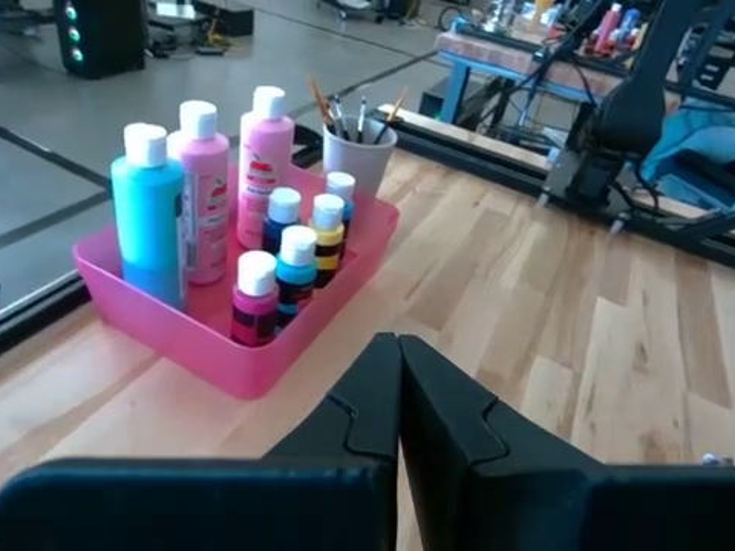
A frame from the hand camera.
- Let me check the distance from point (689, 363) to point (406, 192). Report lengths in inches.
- About 15.3 in apart.
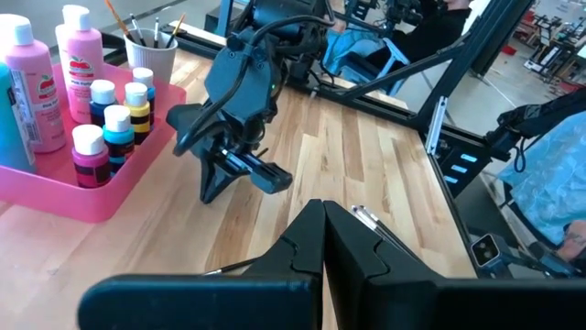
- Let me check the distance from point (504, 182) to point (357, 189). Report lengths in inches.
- About 100.8 in apart.
